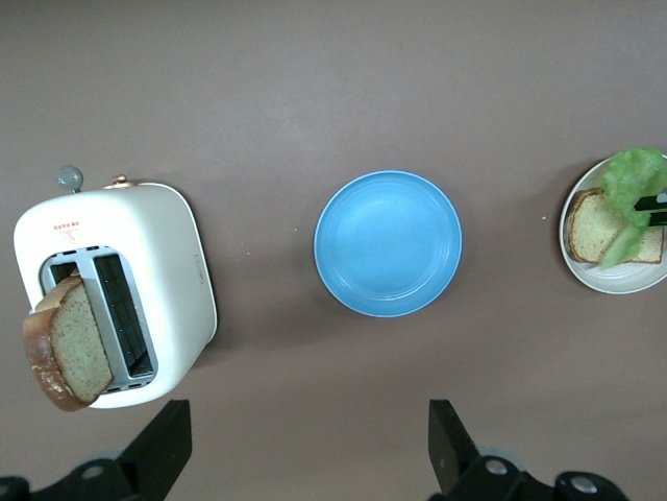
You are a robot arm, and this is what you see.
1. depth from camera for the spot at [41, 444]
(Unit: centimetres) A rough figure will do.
59
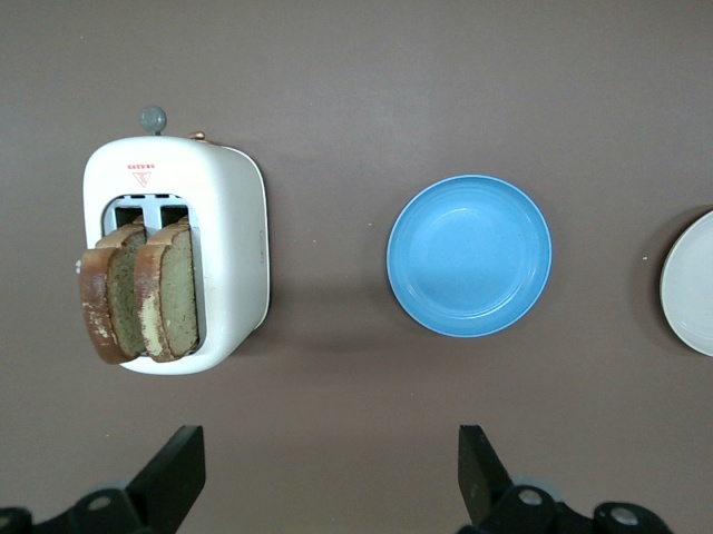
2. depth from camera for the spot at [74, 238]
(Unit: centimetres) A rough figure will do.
55
